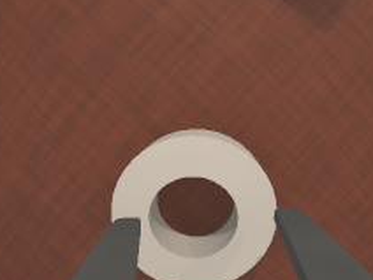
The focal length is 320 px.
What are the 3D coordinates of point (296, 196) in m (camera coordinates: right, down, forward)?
(0.046, 0.023, 0.127)

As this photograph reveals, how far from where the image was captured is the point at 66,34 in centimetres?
12.3

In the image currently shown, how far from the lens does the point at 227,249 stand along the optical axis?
0.112 metres

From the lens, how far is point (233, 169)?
107 mm

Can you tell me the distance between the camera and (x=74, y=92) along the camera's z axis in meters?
0.127

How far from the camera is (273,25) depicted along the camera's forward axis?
0.117m

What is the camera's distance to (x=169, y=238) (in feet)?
0.404

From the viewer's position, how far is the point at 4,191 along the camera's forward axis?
137 millimetres

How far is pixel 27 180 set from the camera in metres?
0.135

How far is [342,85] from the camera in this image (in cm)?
11.8

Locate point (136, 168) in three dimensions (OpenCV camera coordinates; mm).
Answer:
(-17, 10, 110)
